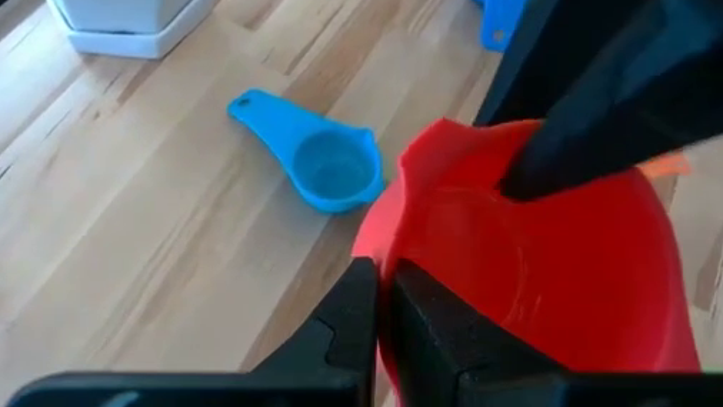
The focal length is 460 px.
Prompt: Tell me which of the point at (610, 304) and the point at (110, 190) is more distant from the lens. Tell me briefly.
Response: It would be the point at (110, 190).

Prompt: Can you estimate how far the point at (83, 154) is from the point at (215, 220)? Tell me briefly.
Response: Roughly 10.8 cm in a straight line.

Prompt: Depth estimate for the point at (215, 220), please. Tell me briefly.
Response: 31.5 cm or so.

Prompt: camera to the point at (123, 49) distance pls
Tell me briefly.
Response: Estimated at 34.4 cm.

